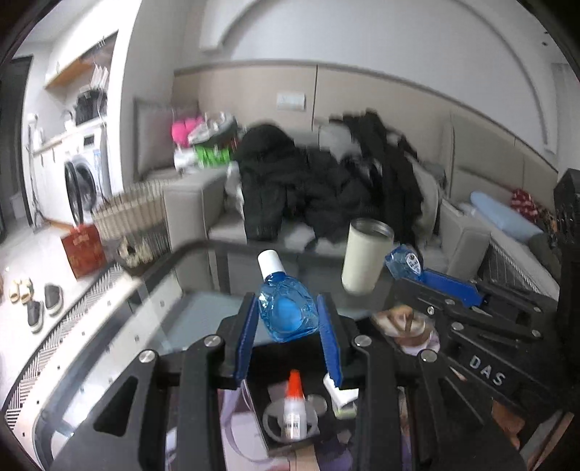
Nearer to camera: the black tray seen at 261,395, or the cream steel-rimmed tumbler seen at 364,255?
The black tray

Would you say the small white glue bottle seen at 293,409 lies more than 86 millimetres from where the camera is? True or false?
True

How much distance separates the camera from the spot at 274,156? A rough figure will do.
1001 millimetres

